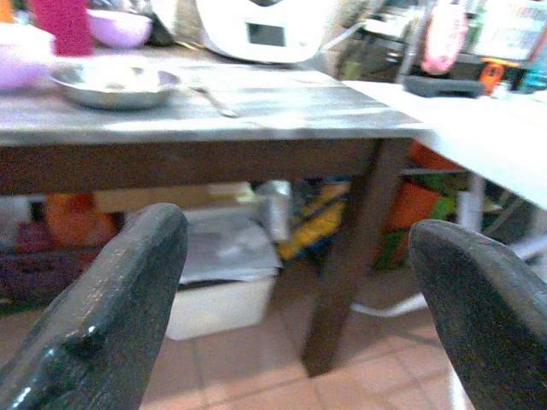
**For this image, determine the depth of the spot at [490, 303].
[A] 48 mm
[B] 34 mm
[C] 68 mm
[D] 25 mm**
C

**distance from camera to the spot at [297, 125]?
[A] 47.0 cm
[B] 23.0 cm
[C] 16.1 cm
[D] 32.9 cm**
A

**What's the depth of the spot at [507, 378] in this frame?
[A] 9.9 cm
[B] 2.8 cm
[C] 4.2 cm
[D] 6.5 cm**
D

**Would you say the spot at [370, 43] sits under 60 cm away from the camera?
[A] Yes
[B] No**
B

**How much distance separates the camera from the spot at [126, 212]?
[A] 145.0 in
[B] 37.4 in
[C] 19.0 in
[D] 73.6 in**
B

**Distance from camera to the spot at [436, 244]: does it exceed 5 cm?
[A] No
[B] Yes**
B

